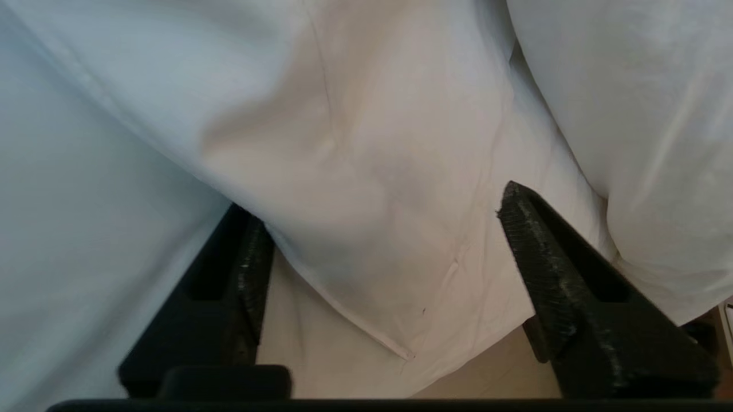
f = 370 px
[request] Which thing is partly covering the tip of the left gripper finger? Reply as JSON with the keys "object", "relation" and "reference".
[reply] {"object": "pale fabric", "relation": "over", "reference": "tip of the left gripper finger"}
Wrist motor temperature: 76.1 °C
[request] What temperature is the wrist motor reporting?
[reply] 76.1 °C
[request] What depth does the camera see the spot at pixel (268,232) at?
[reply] 10.1 centimeters
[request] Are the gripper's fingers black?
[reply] Yes, they're black.
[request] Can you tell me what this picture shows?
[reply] It is a close-up of plain, pale fabric with soft folds, with the two black fingers of a gripper reaching in from the bottom edge.
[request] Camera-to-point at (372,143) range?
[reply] 13.5 centimeters
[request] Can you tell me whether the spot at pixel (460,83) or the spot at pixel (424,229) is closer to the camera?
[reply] the spot at pixel (424,229)
